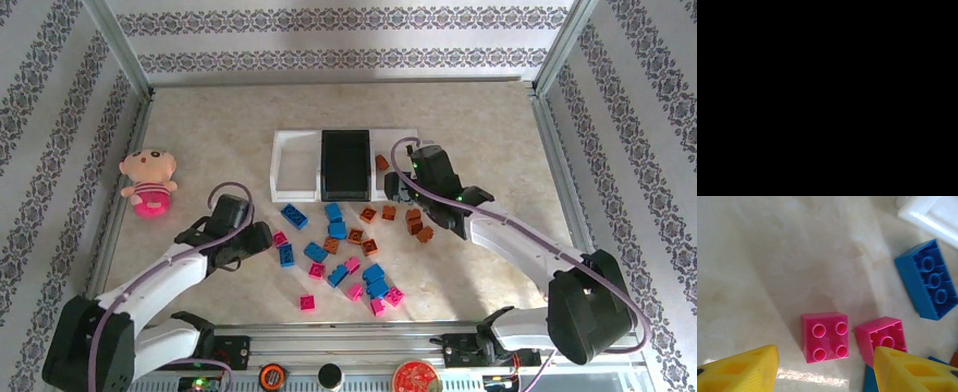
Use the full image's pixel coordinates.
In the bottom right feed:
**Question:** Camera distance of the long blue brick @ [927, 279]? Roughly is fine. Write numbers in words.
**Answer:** fourteen centimetres

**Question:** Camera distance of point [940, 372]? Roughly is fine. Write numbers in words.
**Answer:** six centimetres

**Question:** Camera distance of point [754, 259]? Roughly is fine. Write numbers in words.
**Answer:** eleven centimetres

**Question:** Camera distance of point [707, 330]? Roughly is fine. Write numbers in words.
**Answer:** eleven centimetres

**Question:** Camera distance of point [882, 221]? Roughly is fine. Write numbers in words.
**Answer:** fourteen centimetres

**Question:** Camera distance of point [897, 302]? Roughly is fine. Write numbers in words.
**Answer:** fifteen centimetres

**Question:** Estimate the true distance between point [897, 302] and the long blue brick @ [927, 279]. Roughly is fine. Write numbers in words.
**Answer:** three centimetres

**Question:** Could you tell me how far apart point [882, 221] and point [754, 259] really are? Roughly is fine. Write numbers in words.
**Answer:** eleven centimetres

